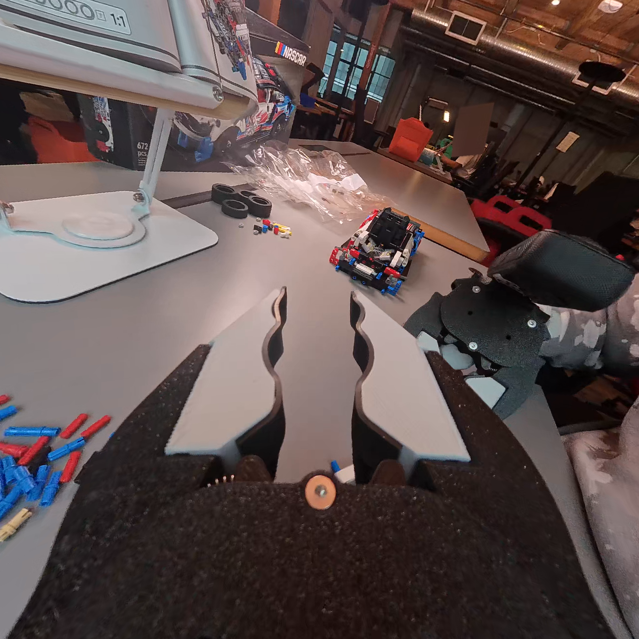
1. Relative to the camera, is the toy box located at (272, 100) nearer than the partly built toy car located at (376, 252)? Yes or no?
no
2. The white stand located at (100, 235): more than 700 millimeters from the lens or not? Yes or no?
no
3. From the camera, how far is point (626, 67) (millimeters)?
about 4054 millimeters
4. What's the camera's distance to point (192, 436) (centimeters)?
about 6.5 centimeters
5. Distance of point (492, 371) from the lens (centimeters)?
about 20.1 centimeters
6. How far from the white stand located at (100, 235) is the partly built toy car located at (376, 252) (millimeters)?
about 368 millimeters
